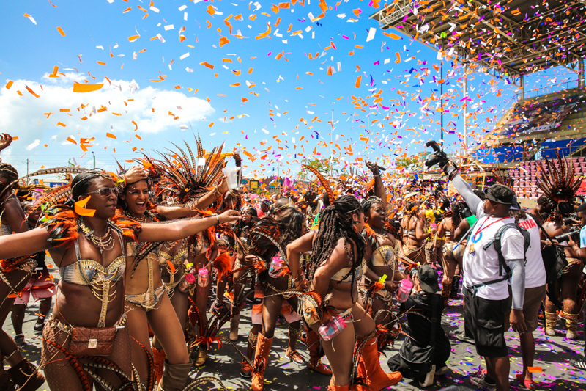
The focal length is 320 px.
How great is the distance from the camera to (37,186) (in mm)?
3479

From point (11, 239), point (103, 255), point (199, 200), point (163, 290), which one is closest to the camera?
point (11, 239)

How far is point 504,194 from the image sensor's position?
3.19 meters

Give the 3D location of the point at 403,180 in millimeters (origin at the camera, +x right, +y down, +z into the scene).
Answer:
(4280, -593, 12375)

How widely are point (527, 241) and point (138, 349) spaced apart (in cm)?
394

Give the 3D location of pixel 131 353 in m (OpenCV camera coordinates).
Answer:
(-1.24, 1.21, 2.46)

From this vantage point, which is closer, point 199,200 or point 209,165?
point 199,200

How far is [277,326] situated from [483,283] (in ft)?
11.3

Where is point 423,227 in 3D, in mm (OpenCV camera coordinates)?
(2639, 636, 6477)

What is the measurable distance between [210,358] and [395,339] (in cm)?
250

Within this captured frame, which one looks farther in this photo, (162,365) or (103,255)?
(162,365)

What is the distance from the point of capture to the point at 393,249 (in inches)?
149

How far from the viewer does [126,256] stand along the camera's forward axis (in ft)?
8.55

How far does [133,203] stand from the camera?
2938 mm

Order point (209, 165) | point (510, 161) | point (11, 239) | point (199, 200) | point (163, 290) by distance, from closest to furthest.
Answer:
1. point (11, 239)
2. point (163, 290)
3. point (199, 200)
4. point (209, 165)
5. point (510, 161)

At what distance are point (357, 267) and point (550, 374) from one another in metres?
3.12

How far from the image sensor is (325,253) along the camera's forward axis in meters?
2.79

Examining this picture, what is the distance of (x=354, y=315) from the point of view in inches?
117

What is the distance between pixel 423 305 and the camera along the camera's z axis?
3701mm

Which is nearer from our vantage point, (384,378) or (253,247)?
(384,378)

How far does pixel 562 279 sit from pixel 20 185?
7919mm

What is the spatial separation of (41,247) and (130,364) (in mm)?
1040

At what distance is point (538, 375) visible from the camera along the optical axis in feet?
12.6
